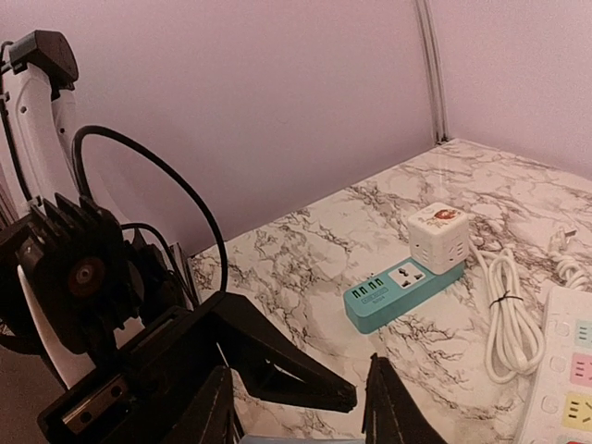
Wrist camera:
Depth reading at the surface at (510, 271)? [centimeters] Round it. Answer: The camera depth at the surface at (510, 271) is 29 centimetres.
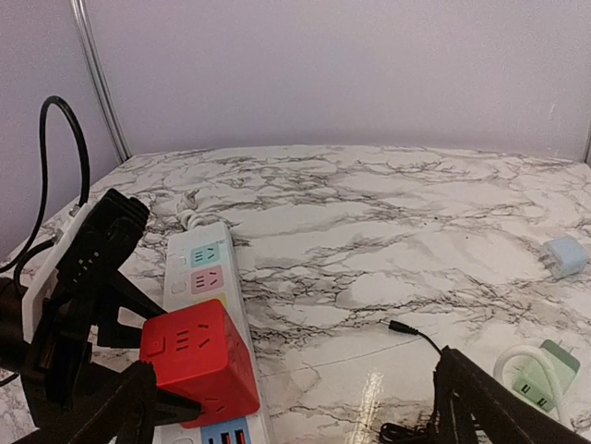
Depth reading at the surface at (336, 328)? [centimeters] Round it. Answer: The camera depth at the surface at (336, 328) is 27 centimetres.
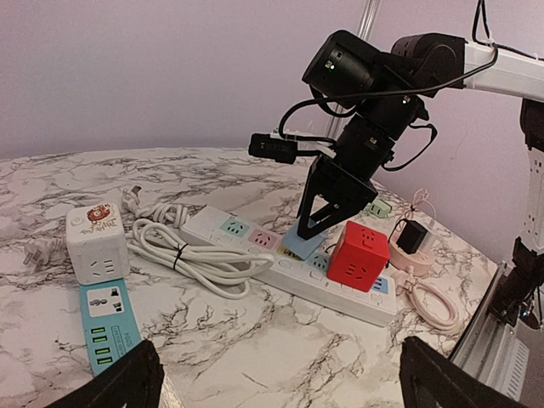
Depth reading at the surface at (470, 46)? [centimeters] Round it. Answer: The camera depth at the surface at (470, 46) is 22 centimetres.
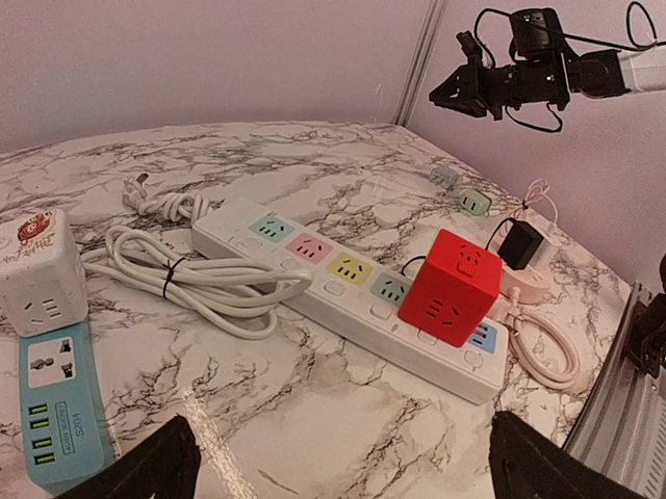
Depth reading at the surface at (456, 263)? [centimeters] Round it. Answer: The camera depth at the surface at (456, 263) is 24 centimetres.
